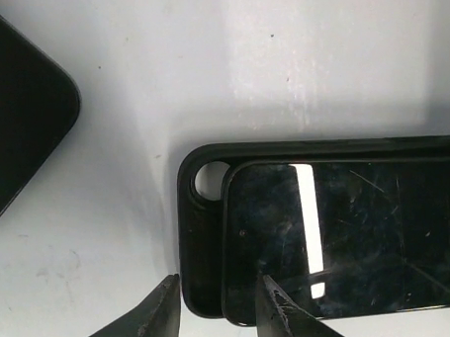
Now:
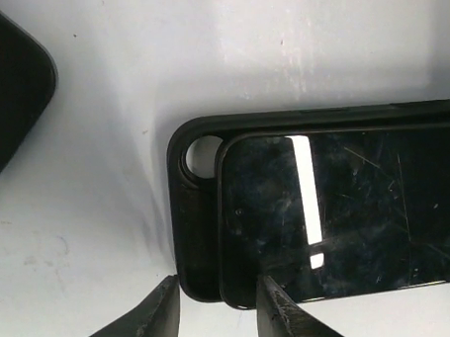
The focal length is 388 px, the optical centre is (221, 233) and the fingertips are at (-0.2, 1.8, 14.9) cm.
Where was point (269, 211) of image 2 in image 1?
[271, 233]
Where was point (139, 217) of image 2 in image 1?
[149, 236]
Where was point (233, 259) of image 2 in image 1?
[235, 278]
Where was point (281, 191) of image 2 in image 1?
[282, 215]
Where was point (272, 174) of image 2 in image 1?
[275, 199]
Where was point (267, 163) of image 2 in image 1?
[271, 188]
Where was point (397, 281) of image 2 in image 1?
[390, 304]
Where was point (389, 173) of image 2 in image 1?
[384, 202]
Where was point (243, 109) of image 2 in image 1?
[250, 138]
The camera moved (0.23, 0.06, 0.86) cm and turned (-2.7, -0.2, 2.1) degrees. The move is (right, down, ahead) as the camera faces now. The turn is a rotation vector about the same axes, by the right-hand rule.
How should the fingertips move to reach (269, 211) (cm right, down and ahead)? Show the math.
Same point in image 1: (271, 233)
Lens distortion: small
Corrected for the turn = (271, 233) rotated by (2.7, 0.2, -2.1) degrees = (272, 213)
Shift in x = 272 - 269 = 3 px, too small to triangulate
Estimated depth ≈ 14.2 cm
Right of the camera = (x - centre x) × depth / focal length = (269 - 221) × 14.2 / 388 = 1.8 cm
Down from the camera = (y - centre y) × depth / focal length = (211 - 233) × 14.2 / 388 = -0.8 cm
Offset = (right, down, depth) - fingertips = (1.8, -0.8, 14.2) - (-0.2, 1.8, 14.9) = (2.0, -2.6, -0.7) cm
Is that point where the fingertips would close? no
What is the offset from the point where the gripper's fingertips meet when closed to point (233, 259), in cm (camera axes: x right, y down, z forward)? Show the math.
Same point in image 1: (235, 278)
Lens distortion: small
Corrected for the turn = (235, 278) rotated by (2.7, 0.2, -2.1) degrees = (238, 259)
Shift in x = 238 - 233 = 5 px, too small to triangulate
Estimated depth ≈ 14.6 cm
Right of the camera = (x - centre x) × depth / focal length = (233 - 221) × 14.6 / 388 = 0.5 cm
Down from the camera = (y - centre y) × depth / focal length = (259 - 233) × 14.6 / 388 = 1.0 cm
Offset = (right, down, depth) - fingertips = (0.5, 1.0, 14.6) - (-0.2, 1.8, 14.9) = (0.7, -0.8, -0.3) cm
Is that point where the fingertips would close? yes
